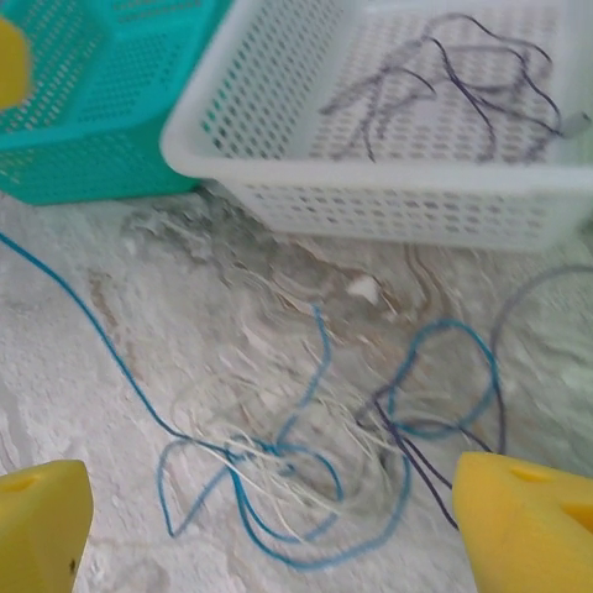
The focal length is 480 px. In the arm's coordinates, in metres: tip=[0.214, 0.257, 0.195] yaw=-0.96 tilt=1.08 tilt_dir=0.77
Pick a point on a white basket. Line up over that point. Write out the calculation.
White basket: at (246, 129)
Where the gripper would land: (380, 569)
Offset right in the picture ~ -0.045 m
Offset up in the picture ~ 0.271 m
Picture right, in the arm's axes = (cos(yaw), sin(yaw)) = (cos(-0.96), sin(-0.96)) = (0.574, -0.819)
Picture up, in the arm's axes = (-sin(yaw), cos(yaw)) = (0.819, 0.574)
Move = offset right * picture right + offset up * picture up = -0.045 * (0.574, -0.819) + 0.271 * (0.819, 0.574) = (0.196, 0.192) m
New position = tip + move = (0.214, 0.257) + (0.196, 0.192) = (0.410, 0.449) m
Length of the move = sqrt(0.196**2 + 0.192**2) = 0.274 m
Lined up already (within 0.02 m)? 0.274 >= 0.02, so no
